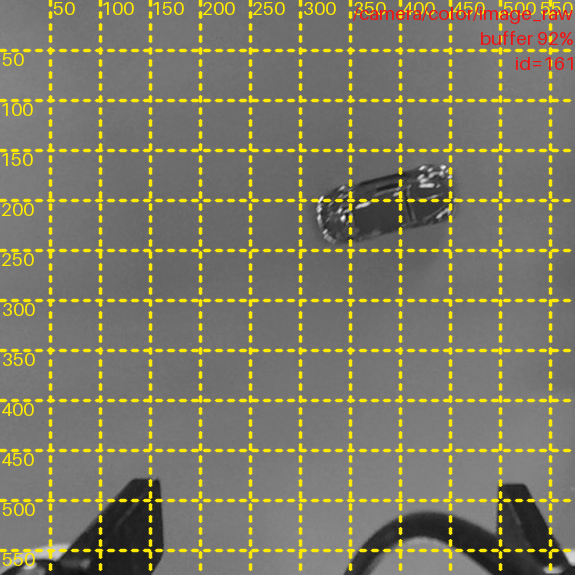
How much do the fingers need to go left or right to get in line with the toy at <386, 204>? right: 0.9 inches
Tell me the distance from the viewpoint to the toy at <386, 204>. approximately 15.0 inches
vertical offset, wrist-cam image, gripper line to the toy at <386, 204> up: 3.5 inches
